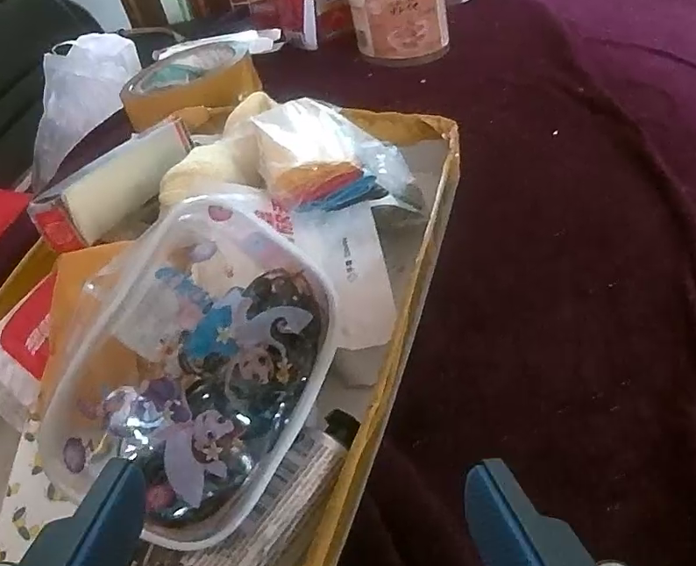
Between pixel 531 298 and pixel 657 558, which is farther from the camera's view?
pixel 531 298

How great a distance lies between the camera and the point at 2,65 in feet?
3.439

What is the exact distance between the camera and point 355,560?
6.43 inches

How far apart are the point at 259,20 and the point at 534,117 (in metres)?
0.316

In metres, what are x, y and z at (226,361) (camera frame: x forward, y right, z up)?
(0.147, -0.034, -0.022)

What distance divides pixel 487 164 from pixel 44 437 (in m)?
0.268

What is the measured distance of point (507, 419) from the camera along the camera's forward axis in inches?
7.63

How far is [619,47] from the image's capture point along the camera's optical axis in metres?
0.406

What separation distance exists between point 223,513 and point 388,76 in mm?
359

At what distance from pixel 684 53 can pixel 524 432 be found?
415 millimetres

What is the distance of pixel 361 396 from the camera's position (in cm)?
19.8

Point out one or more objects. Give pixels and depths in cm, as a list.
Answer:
- shallow yellow cardboard tray (397, 347): 17.9 cm

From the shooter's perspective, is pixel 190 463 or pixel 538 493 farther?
pixel 538 493

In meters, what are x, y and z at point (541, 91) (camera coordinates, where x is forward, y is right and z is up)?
(0.361, 0.142, 0.141)

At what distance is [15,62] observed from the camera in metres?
1.079

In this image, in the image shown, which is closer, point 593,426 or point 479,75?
point 593,426

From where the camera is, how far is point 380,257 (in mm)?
213

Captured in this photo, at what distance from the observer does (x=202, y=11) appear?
1433mm
